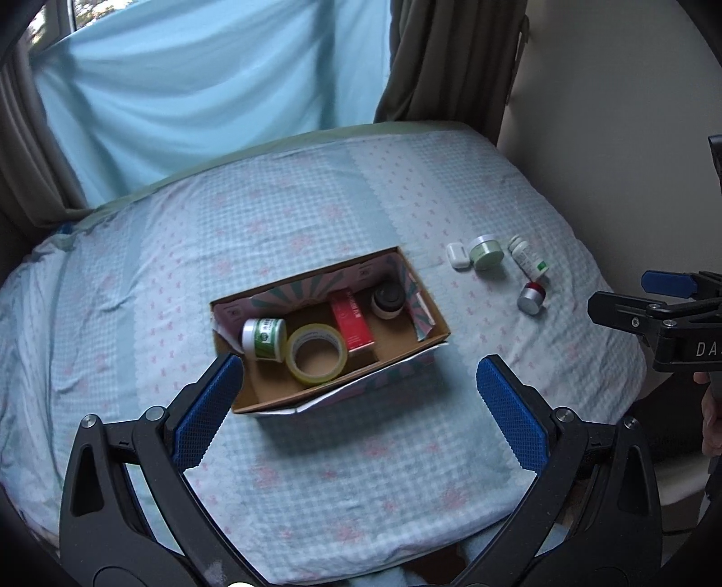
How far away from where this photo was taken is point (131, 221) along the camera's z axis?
58.5cm

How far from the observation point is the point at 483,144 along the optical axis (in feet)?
2.650

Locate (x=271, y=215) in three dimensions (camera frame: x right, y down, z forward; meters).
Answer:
(-0.205, -0.140, 0.600)

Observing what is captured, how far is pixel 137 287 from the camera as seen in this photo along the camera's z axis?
0.486 metres

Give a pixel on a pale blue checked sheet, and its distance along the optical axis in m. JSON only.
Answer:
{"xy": [315, 216], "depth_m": 0.602}

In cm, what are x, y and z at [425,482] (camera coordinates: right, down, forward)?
(9.9, 31.7, 33.4)

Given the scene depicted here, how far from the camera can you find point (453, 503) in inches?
12.16

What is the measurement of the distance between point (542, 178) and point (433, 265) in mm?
688

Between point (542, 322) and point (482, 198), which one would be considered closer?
point (542, 322)

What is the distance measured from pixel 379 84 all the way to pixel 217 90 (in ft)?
2.014

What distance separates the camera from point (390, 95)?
80.2cm

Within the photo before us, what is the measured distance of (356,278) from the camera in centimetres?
47.1

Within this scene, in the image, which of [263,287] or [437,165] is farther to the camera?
[437,165]

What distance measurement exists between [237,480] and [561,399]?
59.0cm

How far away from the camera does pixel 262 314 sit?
44.1cm

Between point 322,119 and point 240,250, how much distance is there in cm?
71.2

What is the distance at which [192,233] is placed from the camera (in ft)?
1.870

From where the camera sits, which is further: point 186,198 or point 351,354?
point 186,198
